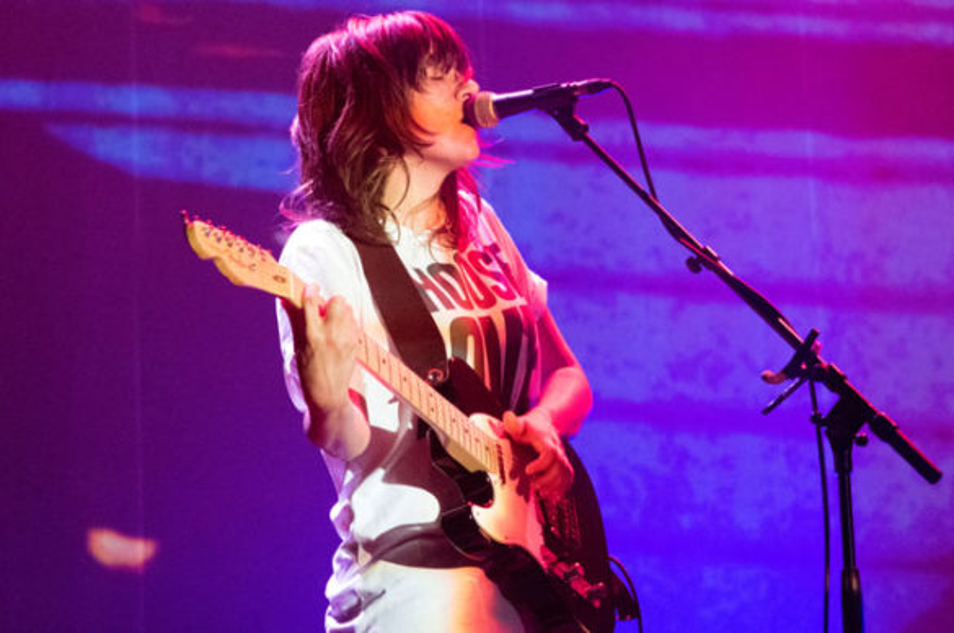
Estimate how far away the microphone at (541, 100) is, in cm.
531.7
